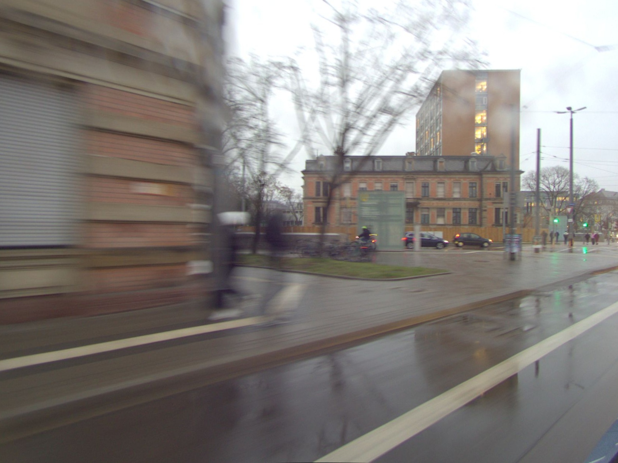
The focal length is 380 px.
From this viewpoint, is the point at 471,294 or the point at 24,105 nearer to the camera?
the point at 24,105

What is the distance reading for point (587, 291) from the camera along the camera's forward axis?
952cm

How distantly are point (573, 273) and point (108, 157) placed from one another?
14.6 m

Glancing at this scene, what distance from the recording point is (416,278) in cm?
1113

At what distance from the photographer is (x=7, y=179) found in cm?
549

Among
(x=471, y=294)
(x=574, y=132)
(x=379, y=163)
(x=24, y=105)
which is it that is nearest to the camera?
(x=24, y=105)

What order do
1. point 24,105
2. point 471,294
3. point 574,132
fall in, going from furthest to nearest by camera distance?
point 574,132 > point 471,294 > point 24,105

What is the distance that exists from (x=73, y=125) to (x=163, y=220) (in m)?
1.89

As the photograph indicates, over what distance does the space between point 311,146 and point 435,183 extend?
171ft

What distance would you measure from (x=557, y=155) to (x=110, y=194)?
100ft

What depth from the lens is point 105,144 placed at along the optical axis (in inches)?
237

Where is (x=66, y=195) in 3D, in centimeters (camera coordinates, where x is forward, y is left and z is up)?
(593, 365, 52)

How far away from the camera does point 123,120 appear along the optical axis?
612cm

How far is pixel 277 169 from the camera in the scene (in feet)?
58.4

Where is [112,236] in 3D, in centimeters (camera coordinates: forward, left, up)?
(612, 305, -7)

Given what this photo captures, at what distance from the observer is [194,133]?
271 inches

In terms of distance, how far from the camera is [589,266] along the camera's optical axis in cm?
1534

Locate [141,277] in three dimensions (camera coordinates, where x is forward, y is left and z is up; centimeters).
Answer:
(638, 272, -73)

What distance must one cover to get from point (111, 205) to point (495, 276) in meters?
10.9

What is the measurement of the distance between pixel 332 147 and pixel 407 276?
706 centimetres

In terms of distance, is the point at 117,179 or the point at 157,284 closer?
the point at 117,179

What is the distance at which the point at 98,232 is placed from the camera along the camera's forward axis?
5.99m
